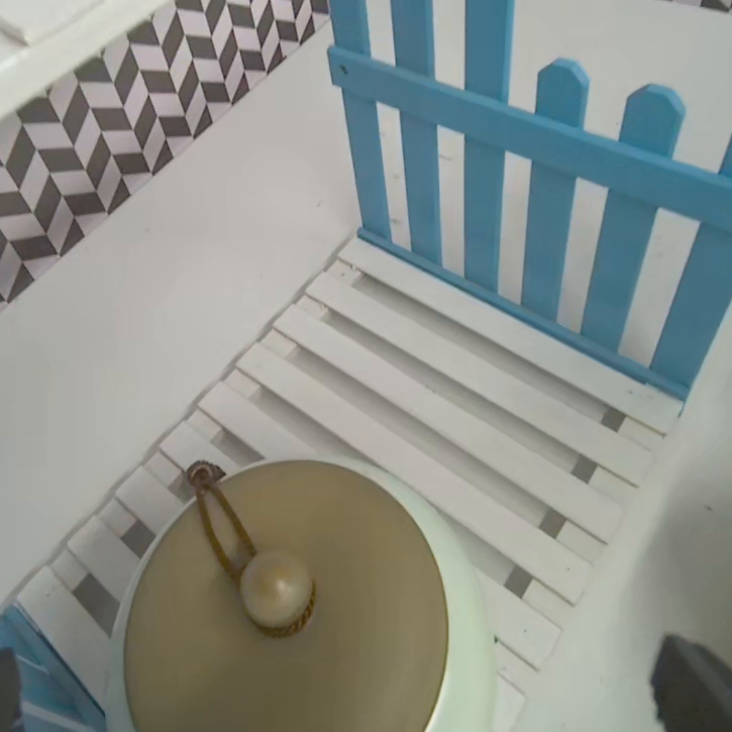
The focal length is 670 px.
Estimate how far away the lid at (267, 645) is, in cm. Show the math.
Physical size ≈ 10.1 cm
Endpoints: (124, 641), (445, 650)
Size in the image = √((445 - 124)² + (650 - 641)²) = 321 px
Distance = focal length × physical size / size in the image = 670 × 10.1 / 321 = 21.1 cm
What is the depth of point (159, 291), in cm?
46.6
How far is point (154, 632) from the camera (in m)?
0.216
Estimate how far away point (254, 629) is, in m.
0.209
